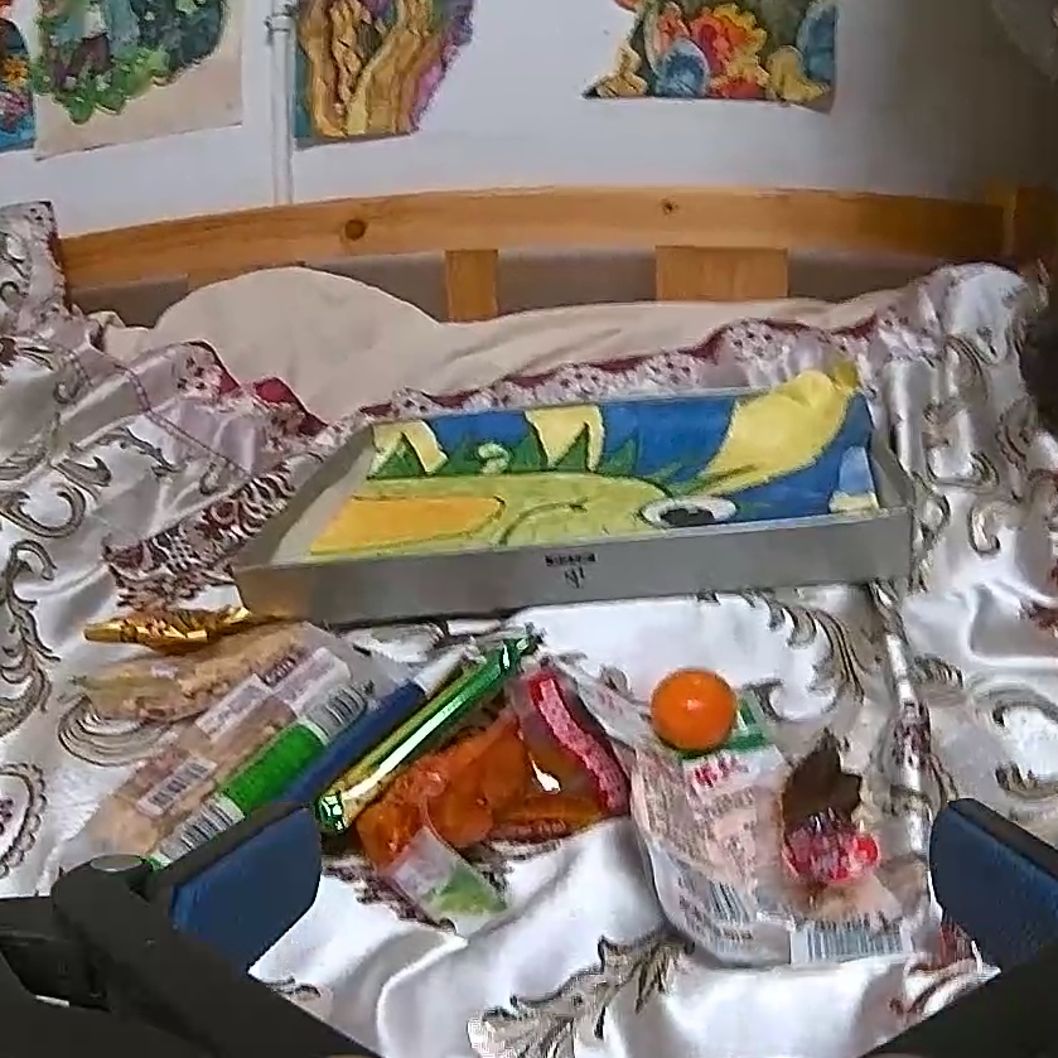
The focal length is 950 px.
A box must be placed so both the orange crinkly wrapper and the white printed pouch are to its right in the image. Which one should it sit just beside, the orange crinkly wrapper or the white printed pouch?
the orange crinkly wrapper
If the orange ball and the orange crinkly wrapper were swept rightward together in the camera's view, which of the orange ball or the orange crinkly wrapper would be at the back, liable to be bumped from behind?
the orange crinkly wrapper
Once the photo is flipped top to bottom, which side of the frame holds the white printed pouch, left or right?
right
